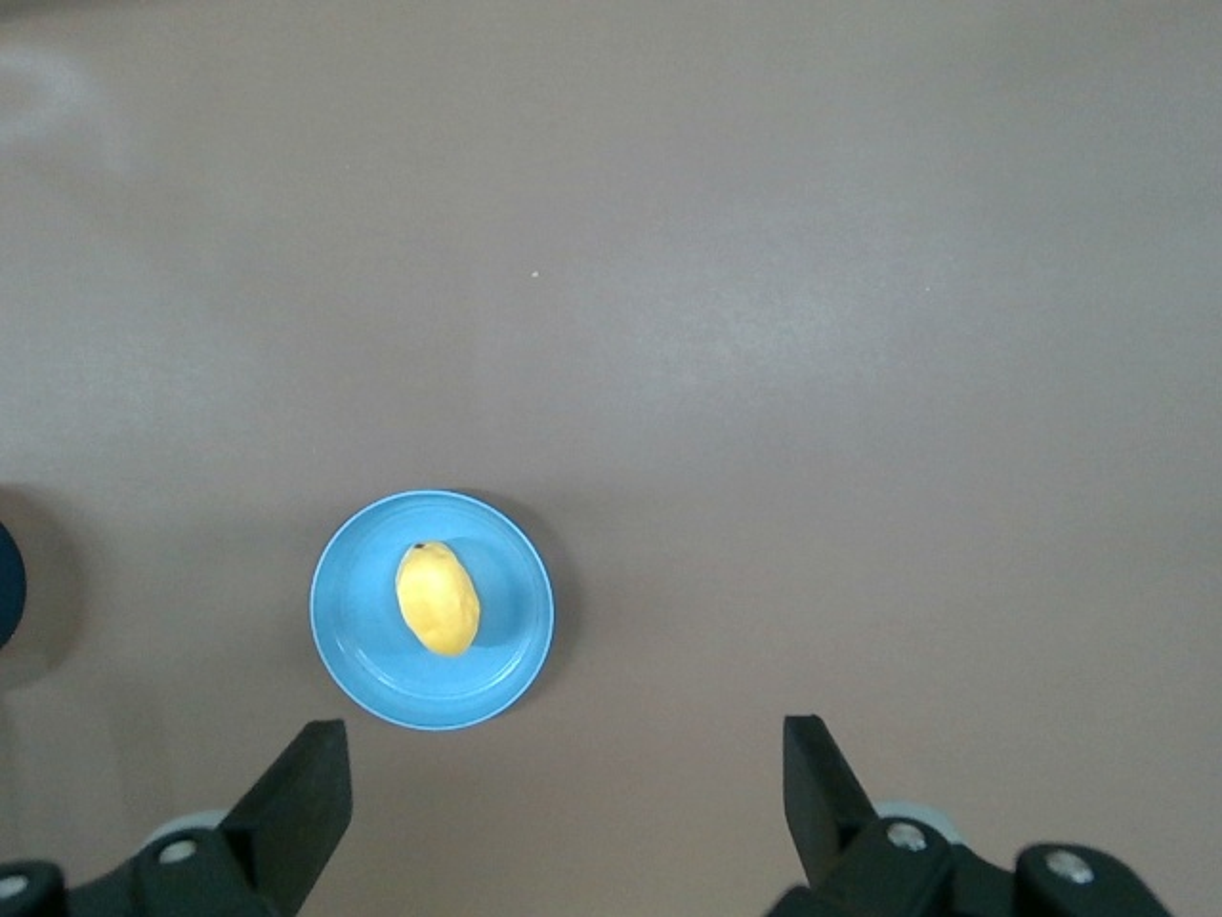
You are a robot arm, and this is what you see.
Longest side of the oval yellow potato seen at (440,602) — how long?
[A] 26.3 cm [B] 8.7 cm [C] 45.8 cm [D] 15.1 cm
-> B
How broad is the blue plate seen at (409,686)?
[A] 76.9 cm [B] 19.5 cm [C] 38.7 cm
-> B
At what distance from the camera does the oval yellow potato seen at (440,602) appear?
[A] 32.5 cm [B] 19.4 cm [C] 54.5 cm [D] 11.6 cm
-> C
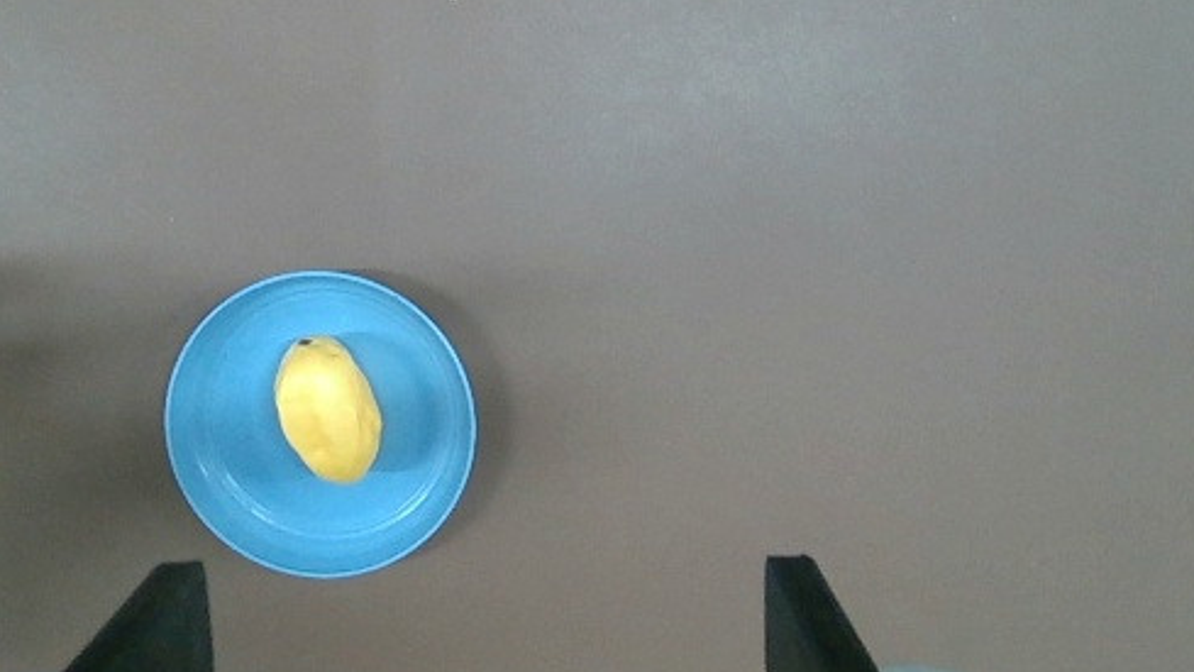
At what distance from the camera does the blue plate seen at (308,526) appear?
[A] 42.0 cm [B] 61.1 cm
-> B
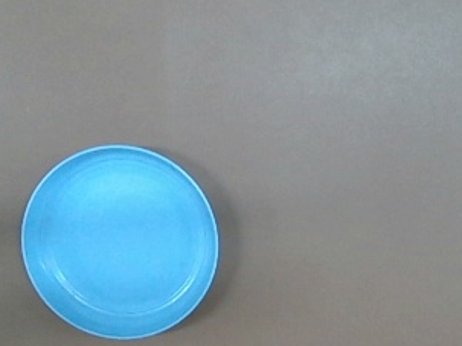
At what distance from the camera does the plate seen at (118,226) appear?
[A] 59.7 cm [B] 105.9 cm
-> A
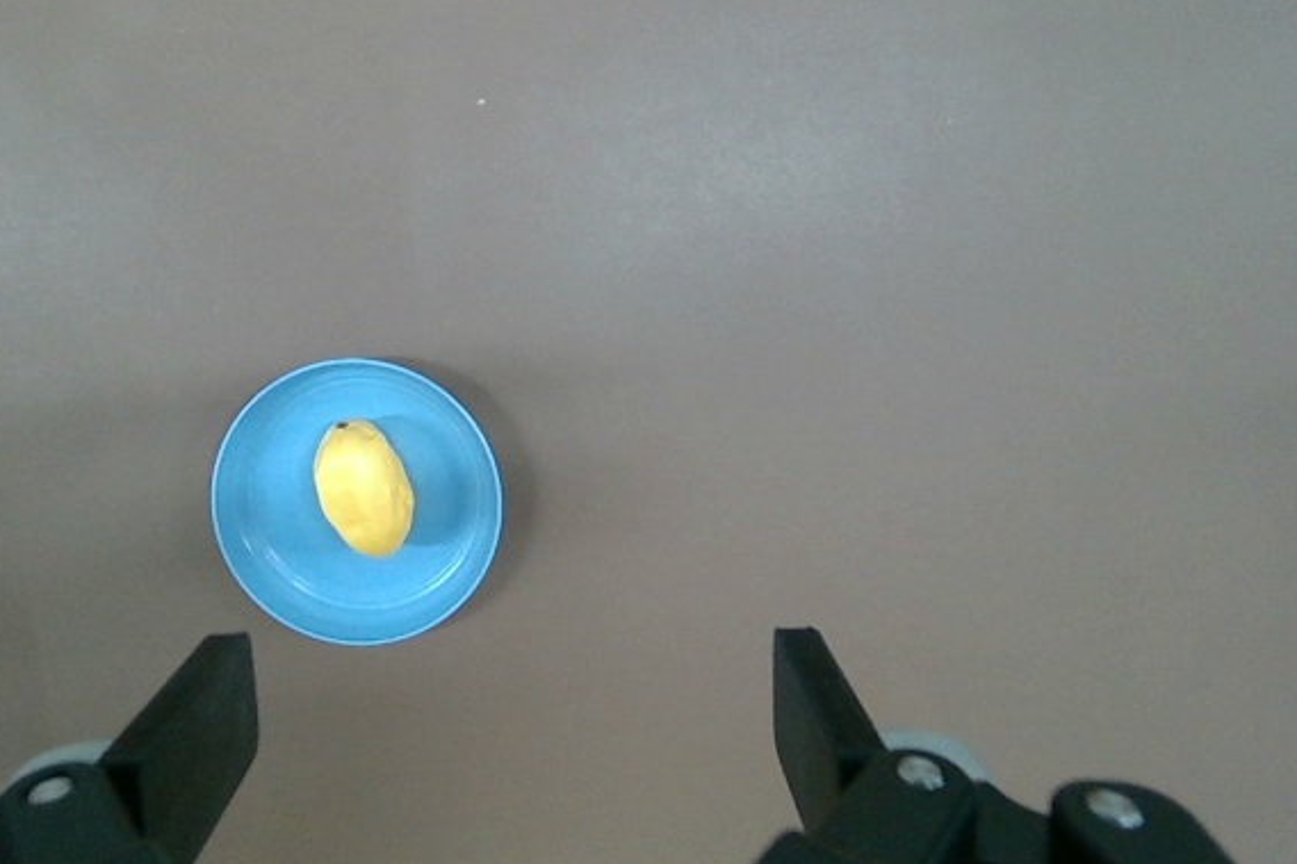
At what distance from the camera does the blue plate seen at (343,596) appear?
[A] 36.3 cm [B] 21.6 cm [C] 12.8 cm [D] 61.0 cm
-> D
